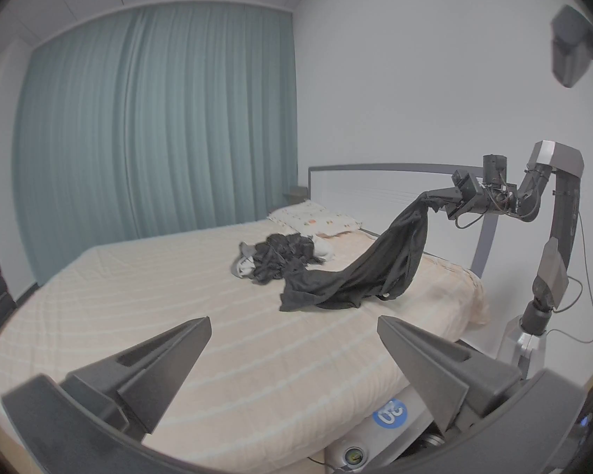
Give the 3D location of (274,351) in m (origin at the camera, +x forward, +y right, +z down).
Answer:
(0.396, -0.052, 0.277)

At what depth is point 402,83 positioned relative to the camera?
68.6 centimetres

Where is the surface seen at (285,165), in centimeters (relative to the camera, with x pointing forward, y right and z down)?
(192.6, -11.5, -79.5)

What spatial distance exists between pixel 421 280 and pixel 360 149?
2.914ft

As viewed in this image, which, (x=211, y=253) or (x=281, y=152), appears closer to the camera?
(x=211, y=253)

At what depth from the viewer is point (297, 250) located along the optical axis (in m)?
0.802

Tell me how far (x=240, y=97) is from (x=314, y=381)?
2111 mm

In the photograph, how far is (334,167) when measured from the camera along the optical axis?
134.7cm

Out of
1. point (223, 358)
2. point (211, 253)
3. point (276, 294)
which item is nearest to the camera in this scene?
point (223, 358)

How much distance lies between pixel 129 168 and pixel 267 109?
1.473m

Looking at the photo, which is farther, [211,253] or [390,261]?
[211,253]

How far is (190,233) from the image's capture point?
1.303 metres

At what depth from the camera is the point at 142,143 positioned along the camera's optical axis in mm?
1191

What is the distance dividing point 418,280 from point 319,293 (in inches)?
16.86

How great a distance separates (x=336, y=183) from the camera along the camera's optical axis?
4.429 ft

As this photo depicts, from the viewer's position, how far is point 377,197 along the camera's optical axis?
1.032 meters

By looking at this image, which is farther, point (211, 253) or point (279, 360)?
point (211, 253)

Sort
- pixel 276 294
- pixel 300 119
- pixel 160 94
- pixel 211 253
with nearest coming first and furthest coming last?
pixel 276 294 → pixel 211 253 → pixel 160 94 → pixel 300 119

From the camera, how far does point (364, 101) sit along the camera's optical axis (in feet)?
3.128

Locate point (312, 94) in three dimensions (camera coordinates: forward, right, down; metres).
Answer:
(1.416, 0.161, -1.336)

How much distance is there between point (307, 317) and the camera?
50.8cm

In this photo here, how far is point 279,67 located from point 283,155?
3.331 feet

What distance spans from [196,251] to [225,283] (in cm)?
43.2
